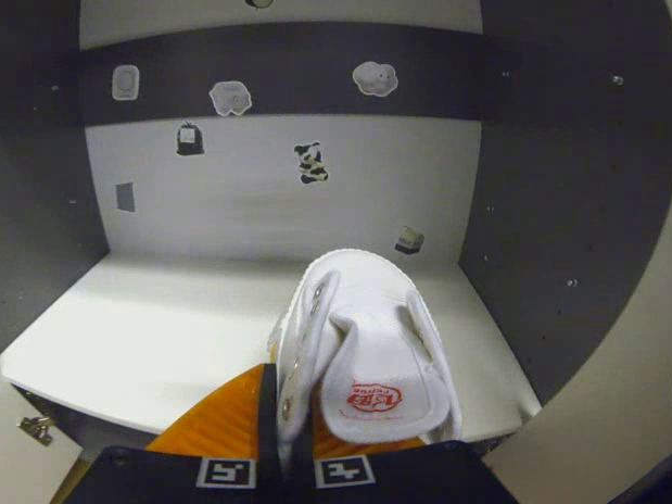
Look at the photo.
The shelf at (148, 331) sits 30.3 centimeters from the camera.
Between pixel (255, 330) and pixel (468, 213), the one closer to the camera is pixel (255, 330).
Relative to the camera, pixel (253, 135) is deeper than pixel (32, 383) by 16.5 centimeters.
Looking through the camera, pixel (233, 173) is about 38.7 centimeters away.
The camera is separated from pixel (152, 92) by 32.4 centimeters.
From the shelf at (148, 331) to pixel (341, 181) it is 28.5 centimeters.
From the viewpoint of this photo, pixel (341, 181) is 40.1 centimeters away.
